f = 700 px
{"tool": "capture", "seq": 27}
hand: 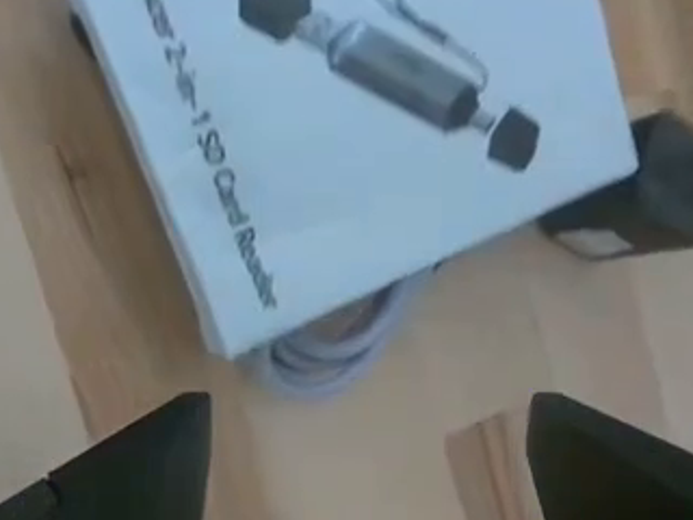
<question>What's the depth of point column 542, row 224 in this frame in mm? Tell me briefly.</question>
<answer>The camera is 223 mm from point column 542, row 224.</answer>
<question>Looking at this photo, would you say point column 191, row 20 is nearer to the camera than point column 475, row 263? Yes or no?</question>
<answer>Yes.</answer>
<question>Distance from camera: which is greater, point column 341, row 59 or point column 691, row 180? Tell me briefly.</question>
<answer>I'd go with point column 691, row 180.</answer>
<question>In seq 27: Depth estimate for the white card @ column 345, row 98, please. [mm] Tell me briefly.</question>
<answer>Roughly 152 mm.</answer>
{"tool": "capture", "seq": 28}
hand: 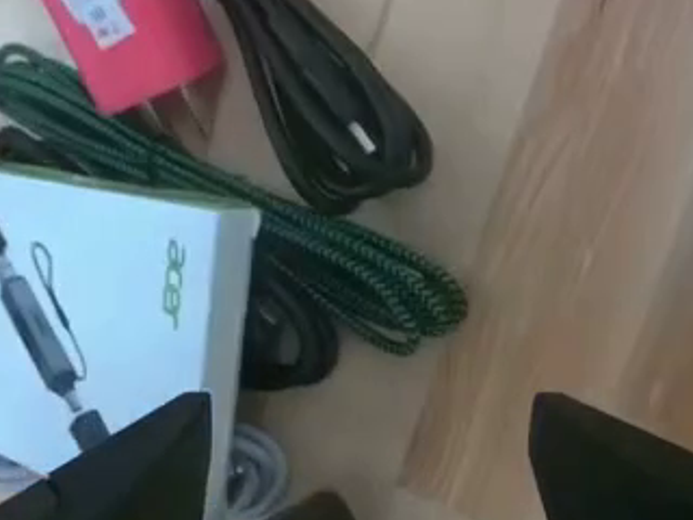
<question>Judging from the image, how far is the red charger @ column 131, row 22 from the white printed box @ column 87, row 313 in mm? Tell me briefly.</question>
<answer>Approximately 76 mm.</answer>
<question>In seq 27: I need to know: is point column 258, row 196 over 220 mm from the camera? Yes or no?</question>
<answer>No.</answer>
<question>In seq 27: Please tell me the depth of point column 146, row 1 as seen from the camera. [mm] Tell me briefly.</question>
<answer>134 mm.</answer>
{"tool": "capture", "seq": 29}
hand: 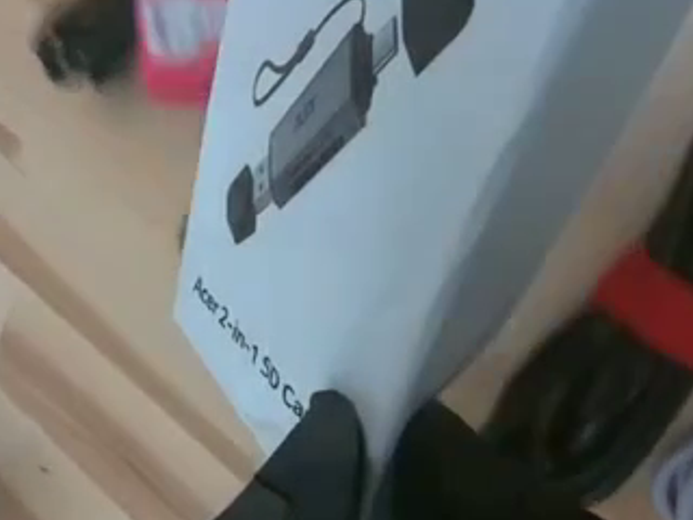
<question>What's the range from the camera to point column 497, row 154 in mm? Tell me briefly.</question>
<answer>Somewhere near 80 mm.</answer>
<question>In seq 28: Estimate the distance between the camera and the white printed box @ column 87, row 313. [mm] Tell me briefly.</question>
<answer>Estimated at 176 mm.</answer>
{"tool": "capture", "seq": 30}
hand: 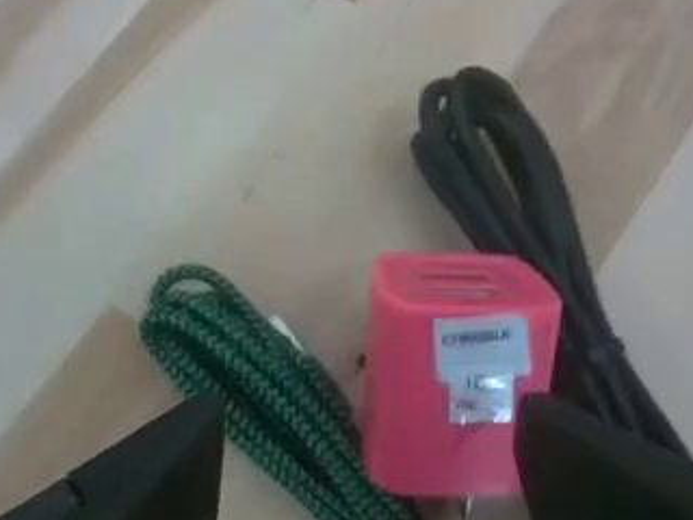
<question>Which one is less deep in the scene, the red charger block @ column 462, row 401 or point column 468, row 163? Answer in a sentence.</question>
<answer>The red charger block @ column 462, row 401 is nearer the lens.</answer>
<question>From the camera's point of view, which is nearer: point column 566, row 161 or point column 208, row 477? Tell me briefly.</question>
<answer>The nearer one is point column 208, row 477.</answer>
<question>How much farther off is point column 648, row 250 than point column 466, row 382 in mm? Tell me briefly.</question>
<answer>About 55 mm further away.</answer>
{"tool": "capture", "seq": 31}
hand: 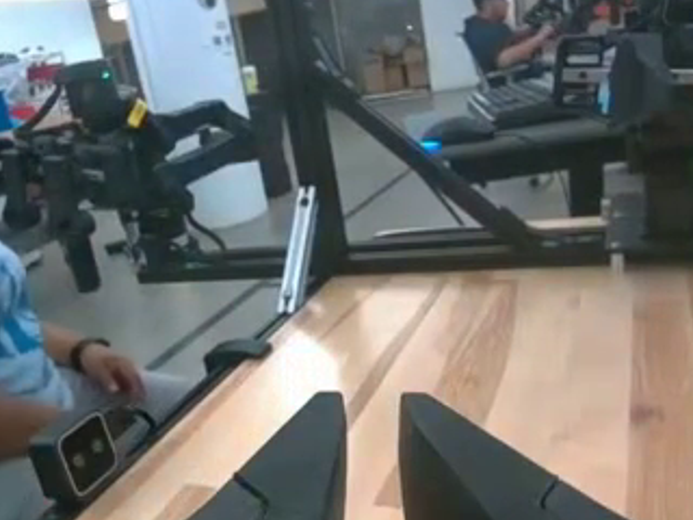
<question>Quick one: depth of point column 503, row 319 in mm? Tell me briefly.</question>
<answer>Depth: 633 mm.</answer>
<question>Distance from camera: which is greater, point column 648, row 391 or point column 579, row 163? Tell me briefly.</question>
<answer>Point column 579, row 163 is further.</answer>
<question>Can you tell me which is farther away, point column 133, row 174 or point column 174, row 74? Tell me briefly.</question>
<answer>The farther one is point column 174, row 74.</answer>
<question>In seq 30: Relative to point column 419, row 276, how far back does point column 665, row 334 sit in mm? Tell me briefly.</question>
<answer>The gap is 40 mm.</answer>
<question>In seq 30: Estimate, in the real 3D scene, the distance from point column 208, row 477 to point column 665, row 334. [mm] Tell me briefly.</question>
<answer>About 127 mm.</answer>
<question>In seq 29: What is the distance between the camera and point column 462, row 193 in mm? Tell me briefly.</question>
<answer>The camera is 85 mm from point column 462, row 193.</answer>
